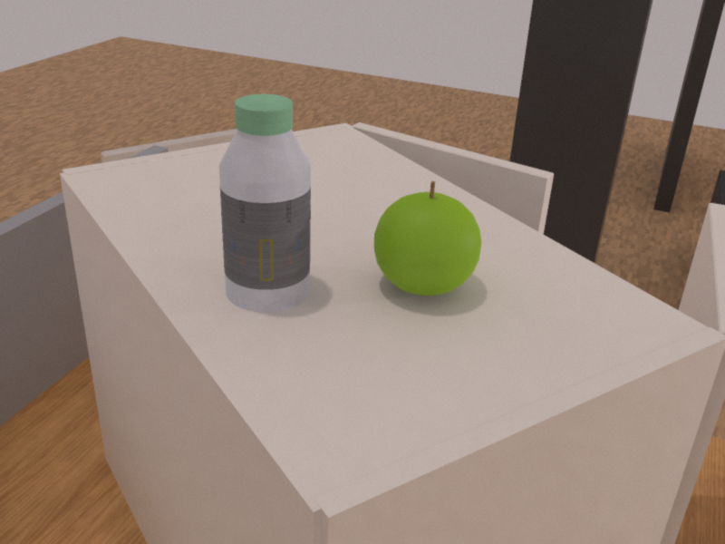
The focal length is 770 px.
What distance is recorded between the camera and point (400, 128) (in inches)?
174.93

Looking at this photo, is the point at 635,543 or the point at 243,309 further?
the point at 635,543

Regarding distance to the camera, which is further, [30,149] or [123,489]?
[30,149]

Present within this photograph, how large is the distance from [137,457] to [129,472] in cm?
5.7

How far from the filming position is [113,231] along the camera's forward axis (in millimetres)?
517

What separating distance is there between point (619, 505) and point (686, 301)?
0.222 metres

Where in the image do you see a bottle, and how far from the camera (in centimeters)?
(265,208), 40.6 centimeters

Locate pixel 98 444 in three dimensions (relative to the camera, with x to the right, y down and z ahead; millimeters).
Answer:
(-261, 170, 760)

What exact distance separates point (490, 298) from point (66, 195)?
34.3 centimetres

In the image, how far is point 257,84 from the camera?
16.696 feet

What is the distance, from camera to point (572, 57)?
2198mm

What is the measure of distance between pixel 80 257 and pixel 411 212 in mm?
308

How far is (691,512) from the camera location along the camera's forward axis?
2.346 feet

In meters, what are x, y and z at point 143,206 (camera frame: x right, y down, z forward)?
(-0.157, -0.047, 0.554)

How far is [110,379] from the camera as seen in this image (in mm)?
624

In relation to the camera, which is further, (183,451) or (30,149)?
(30,149)

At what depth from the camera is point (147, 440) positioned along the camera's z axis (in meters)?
0.555

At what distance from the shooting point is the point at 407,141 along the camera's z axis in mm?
699
